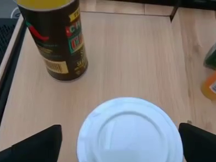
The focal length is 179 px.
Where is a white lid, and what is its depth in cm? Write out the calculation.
Pixel: (130, 146)
Edge pixels: (76, 147), (182, 147)
Size in the image = 182 - 76 = 106 px
True size ≈ 4.5 cm
Depth = focal length · true size / size in the image = 179 · 4.5 / 106 = 7.6 cm
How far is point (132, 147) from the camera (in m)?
0.073
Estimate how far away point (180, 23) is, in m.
0.455
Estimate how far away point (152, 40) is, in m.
0.236
